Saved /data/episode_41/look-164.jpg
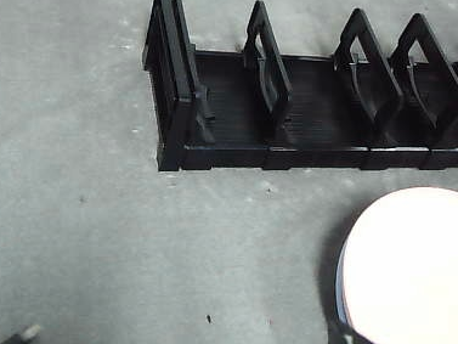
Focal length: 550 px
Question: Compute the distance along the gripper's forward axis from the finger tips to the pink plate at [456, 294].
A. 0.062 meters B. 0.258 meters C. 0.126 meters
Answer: B

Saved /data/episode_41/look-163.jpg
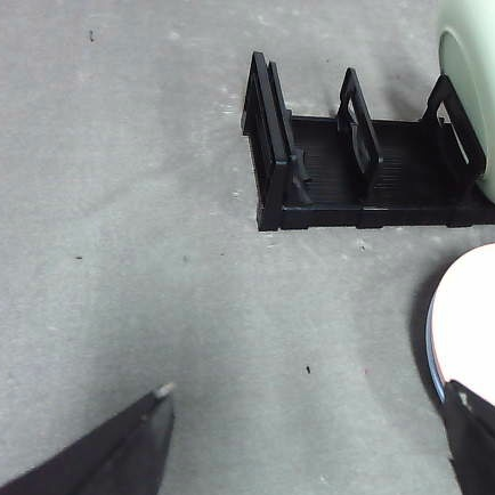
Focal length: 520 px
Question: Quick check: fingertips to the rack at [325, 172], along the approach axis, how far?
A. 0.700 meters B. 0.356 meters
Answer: B

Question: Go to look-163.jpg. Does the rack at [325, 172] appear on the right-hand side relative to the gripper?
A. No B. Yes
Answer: B

